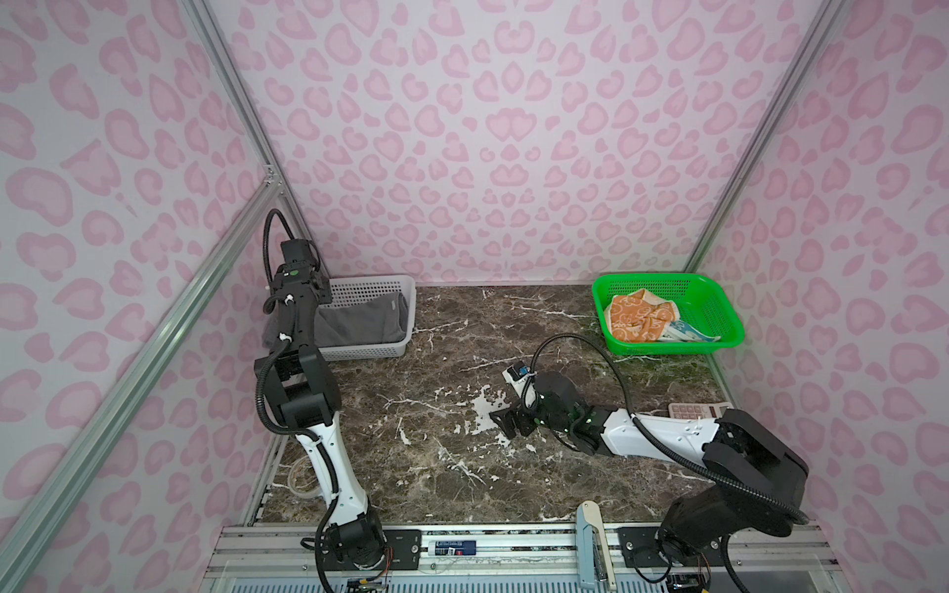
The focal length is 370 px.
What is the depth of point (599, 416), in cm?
64.9
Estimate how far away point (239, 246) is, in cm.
78.5
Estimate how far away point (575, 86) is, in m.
0.831
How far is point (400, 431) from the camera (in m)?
0.911
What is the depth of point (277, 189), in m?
0.920
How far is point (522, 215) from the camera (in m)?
1.078
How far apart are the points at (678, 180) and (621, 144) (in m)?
0.201
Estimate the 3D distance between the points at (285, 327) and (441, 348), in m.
0.505
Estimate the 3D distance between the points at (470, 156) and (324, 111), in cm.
35.4
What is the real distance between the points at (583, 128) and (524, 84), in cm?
17.8
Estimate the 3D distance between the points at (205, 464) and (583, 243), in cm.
108.8
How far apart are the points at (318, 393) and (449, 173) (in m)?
0.661
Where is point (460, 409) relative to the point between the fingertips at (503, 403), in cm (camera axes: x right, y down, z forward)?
-10.7, 3.8, 9.1
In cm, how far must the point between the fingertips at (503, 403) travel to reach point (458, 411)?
14.7
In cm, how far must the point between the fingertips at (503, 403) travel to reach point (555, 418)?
17.6
